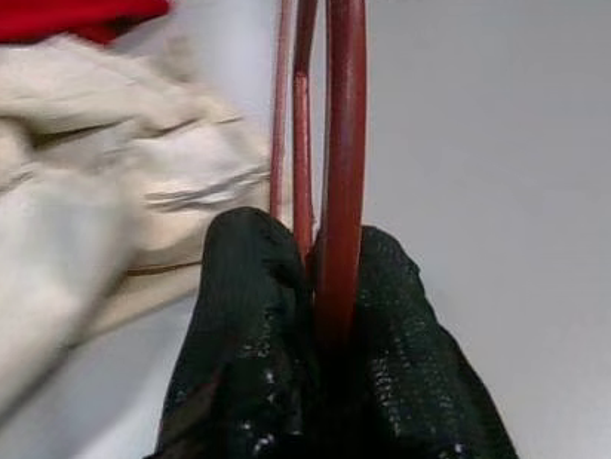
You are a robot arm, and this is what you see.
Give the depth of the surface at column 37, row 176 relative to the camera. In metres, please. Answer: 0.25
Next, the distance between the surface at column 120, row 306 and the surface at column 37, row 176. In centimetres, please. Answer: 7
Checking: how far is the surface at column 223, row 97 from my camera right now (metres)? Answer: 0.41
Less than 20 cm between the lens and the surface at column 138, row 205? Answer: no
